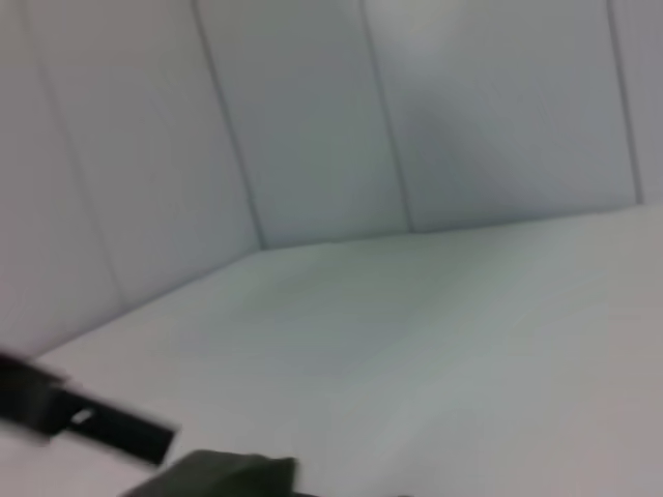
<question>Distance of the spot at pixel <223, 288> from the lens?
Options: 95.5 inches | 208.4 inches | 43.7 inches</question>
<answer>43.7 inches</answer>
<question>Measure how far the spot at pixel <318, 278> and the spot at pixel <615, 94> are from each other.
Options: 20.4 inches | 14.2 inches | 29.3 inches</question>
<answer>20.4 inches</answer>
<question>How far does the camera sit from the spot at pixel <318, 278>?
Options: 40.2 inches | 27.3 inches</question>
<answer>40.2 inches</answer>
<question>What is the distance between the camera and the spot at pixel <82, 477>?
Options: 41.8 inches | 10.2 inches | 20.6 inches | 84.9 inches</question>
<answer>20.6 inches</answer>
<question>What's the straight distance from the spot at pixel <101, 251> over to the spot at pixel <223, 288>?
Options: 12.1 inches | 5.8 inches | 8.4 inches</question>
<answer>8.4 inches</answer>
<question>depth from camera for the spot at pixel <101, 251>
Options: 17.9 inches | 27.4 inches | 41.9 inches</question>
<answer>41.9 inches</answer>
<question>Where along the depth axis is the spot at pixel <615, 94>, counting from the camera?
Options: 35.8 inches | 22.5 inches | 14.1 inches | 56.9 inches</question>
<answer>35.8 inches</answer>
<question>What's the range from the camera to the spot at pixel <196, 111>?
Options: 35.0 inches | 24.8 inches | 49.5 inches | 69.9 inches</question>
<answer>49.5 inches</answer>
